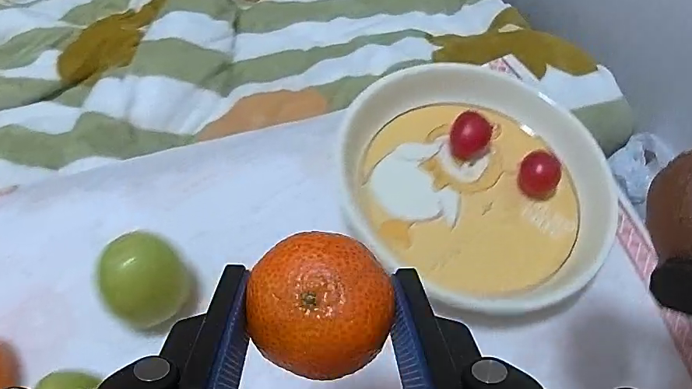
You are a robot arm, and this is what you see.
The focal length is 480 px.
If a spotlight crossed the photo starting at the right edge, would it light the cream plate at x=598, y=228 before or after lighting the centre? Before.
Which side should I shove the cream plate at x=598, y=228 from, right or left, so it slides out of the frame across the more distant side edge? Right.
